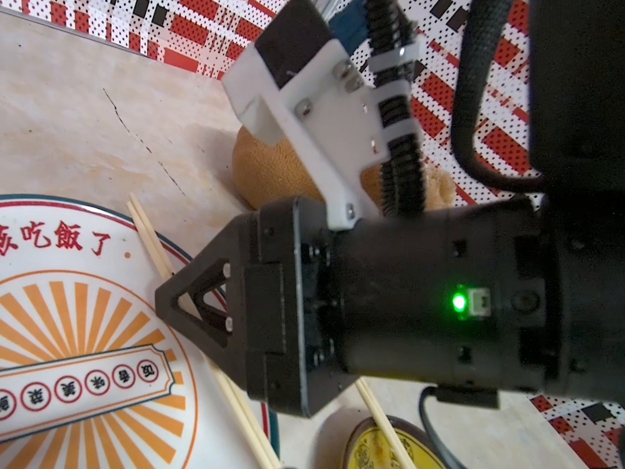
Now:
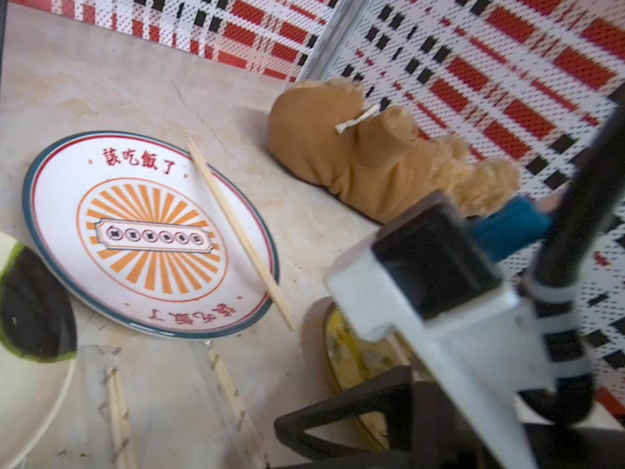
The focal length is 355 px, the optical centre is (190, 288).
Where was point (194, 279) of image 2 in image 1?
[147, 463]
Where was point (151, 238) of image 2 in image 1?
[70, 394]
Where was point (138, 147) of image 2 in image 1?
[49, 217]
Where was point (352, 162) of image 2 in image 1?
hidden
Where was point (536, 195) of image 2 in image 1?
hidden
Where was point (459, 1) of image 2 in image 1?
[434, 12]
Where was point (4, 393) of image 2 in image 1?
out of view
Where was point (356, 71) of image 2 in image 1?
hidden
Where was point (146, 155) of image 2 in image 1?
[63, 227]
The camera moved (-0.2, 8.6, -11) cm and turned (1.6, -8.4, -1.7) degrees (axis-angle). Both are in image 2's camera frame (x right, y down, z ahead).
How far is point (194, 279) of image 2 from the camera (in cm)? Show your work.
Match in image 1: (147, 463)
Lens distortion: small, but non-square pixels can throw off triangulation
Depth by eye ≈ 27.3 cm
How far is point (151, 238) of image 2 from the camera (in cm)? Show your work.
Match in image 1: (70, 394)
Lens distortion: small, but non-square pixels can throw off triangulation
Depth by eye ≈ 27.9 cm
